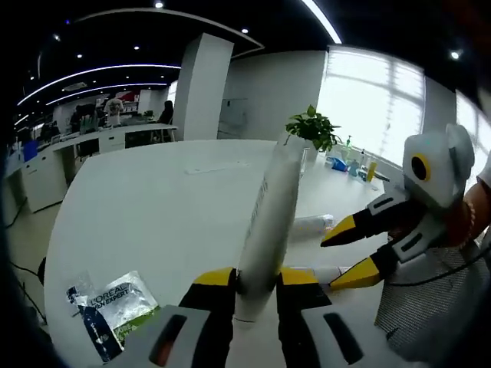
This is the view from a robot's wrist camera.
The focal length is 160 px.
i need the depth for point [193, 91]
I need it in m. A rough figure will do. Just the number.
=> 2.10
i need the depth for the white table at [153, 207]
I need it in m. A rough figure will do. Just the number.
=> 0.30
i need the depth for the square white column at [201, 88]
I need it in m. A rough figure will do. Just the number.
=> 2.15
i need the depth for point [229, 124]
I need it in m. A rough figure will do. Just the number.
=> 3.29
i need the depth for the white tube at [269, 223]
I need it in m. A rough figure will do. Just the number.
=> 0.08
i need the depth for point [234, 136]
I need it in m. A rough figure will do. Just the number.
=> 3.29
